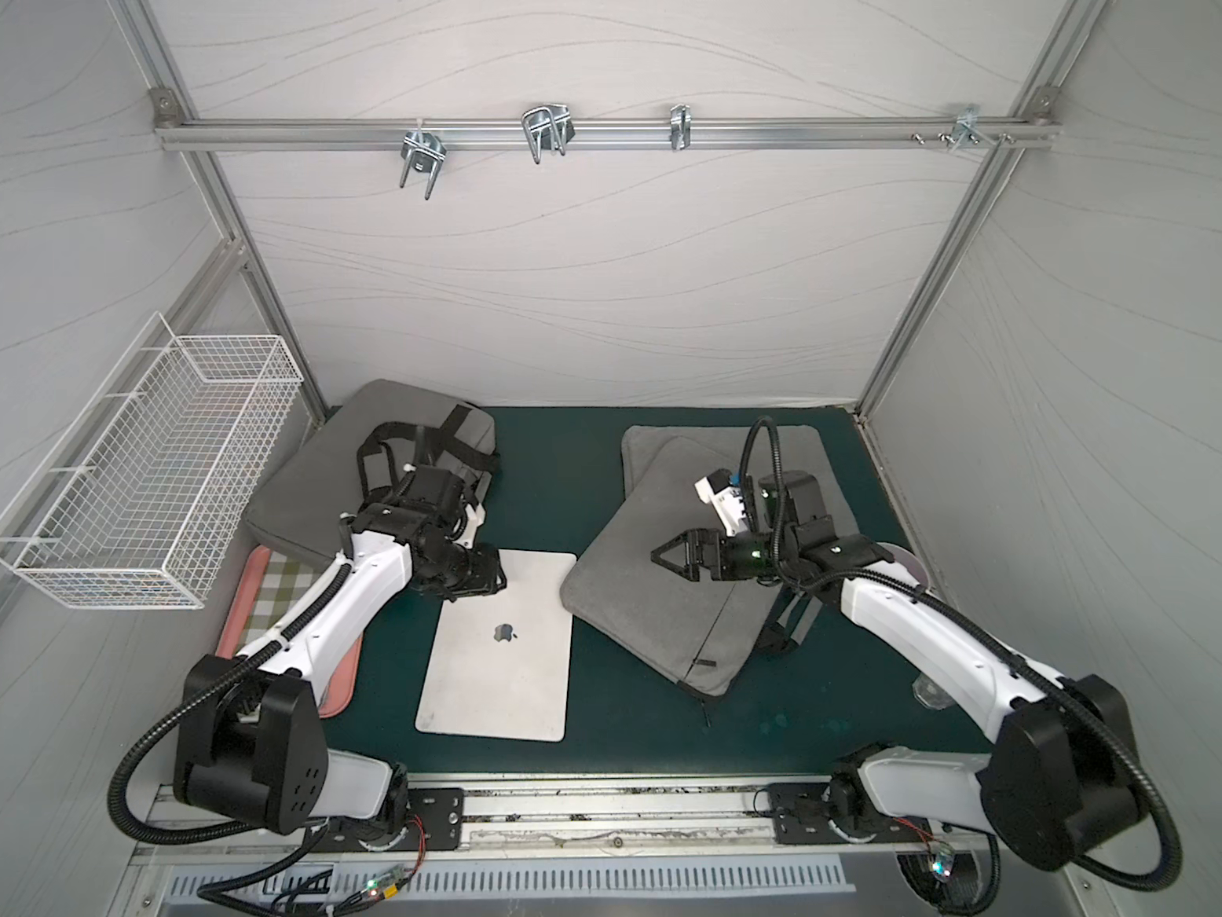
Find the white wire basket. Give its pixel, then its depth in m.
(142, 500), 0.697 m
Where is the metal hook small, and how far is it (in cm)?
(679, 133), 79.7 cm
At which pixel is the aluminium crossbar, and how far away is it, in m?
(172, 132), 0.779 m
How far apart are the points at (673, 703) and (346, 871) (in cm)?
47.9
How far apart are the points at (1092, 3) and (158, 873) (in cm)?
159.2
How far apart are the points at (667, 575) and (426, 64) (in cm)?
81.8
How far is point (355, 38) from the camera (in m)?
0.751
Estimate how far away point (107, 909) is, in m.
0.696
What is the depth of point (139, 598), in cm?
58.8
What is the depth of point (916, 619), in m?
0.524
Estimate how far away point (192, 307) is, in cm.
81.6
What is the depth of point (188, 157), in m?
0.835
